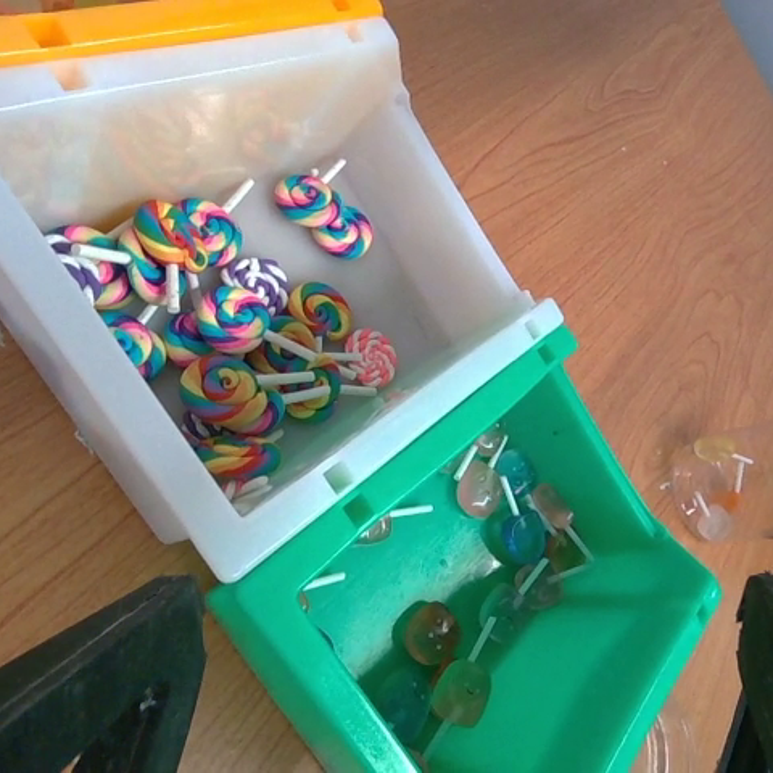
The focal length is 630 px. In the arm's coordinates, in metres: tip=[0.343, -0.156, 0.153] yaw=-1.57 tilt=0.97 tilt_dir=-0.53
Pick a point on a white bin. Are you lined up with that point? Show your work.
White bin: at (78, 140)
Where the gripper would land if it went straight down: (305, 617)
Gap right in the picture ≈ -0.066 m
Gap up in the picture ≈ 0.113 m
Picture right, in the arm's axes = (cos(yaw), sin(yaw)) = (cos(-1.57), sin(-1.57)) = (0.001, -1.000)
Picture up, in the arm's axes = (-sin(yaw), cos(yaw)) = (1.000, 0.001)
Move = gap right × picture right + gap up × picture up = -0.066 × (0.001, -1.000) + 0.113 × (1.000, 0.001) = (0.113, 0.066) m
Goal = tip + move = (0.343, -0.156) + (0.113, 0.066) = (0.456, -0.090) m
Distance to move = √(0.113² + 0.066²) = 0.131 m
Lined up (within 0.02 m)? 0.131 ≥ 0.02, so no
